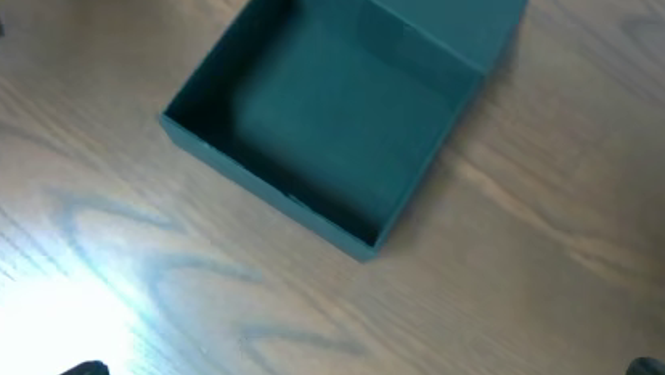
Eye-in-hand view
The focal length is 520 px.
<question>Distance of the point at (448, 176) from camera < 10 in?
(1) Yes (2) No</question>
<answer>2</answer>
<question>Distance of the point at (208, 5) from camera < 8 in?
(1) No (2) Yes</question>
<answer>1</answer>
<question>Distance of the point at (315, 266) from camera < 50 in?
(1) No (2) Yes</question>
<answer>2</answer>
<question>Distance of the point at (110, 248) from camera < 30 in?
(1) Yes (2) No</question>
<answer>1</answer>
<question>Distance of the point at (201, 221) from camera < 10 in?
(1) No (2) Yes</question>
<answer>1</answer>
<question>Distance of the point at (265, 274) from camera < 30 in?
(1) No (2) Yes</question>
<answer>2</answer>
